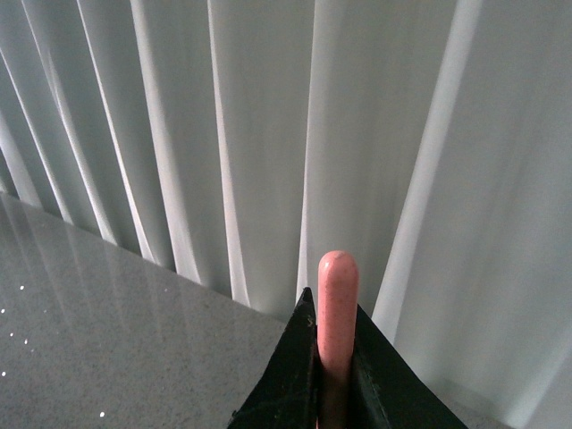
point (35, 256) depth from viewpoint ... 81 centimetres
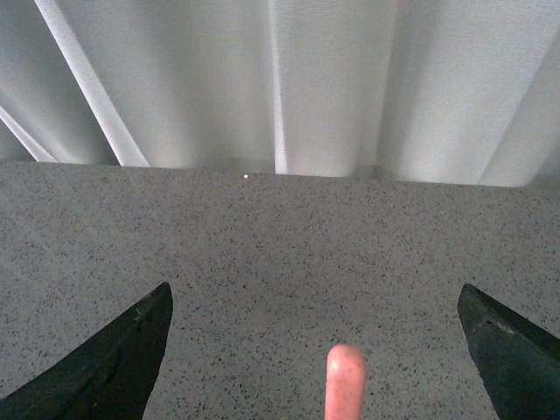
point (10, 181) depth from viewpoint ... 43 centimetres
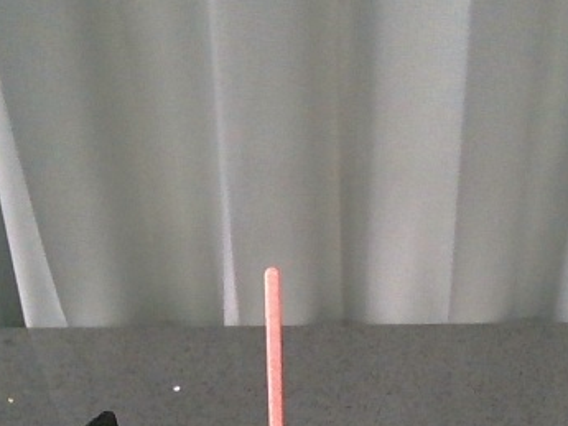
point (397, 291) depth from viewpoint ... 64 centimetres
